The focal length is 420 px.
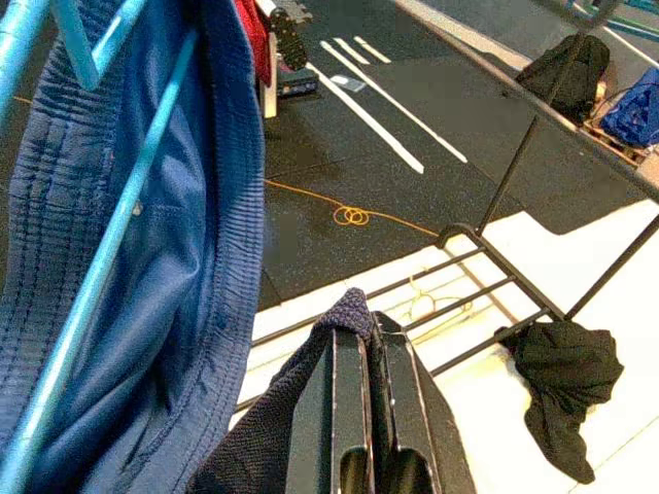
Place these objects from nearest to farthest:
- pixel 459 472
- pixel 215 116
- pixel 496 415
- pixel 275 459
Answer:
pixel 459 472 → pixel 275 459 → pixel 215 116 → pixel 496 415

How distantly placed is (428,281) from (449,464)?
3.457 ft

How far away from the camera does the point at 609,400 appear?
0.886 meters

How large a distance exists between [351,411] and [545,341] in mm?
988

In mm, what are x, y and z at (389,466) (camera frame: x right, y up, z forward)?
(9, -35, 67)

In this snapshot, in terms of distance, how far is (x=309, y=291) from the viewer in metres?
1.013

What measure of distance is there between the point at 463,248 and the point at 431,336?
322 millimetres

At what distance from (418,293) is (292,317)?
0.323 meters

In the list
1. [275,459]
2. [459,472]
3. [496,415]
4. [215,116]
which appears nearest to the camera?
[459,472]

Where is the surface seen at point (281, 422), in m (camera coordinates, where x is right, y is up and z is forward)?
(-0.012, -0.040, 0.095)

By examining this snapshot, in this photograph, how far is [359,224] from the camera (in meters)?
1.192

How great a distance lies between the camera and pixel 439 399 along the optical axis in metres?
0.078

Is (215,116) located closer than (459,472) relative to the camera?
No

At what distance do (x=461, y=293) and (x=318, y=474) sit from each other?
1.076 m

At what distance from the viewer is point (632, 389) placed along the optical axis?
3.167 feet

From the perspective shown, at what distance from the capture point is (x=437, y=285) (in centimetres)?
109.0

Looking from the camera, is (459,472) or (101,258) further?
(101,258)

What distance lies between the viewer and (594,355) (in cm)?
88.6

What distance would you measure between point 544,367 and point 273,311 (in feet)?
2.022

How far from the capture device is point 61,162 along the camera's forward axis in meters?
0.115

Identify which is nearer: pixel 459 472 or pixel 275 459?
pixel 459 472

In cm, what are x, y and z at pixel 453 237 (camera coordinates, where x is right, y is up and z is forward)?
(34.3, 2.8, 121.2)

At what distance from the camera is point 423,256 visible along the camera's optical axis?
114.6 centimetres
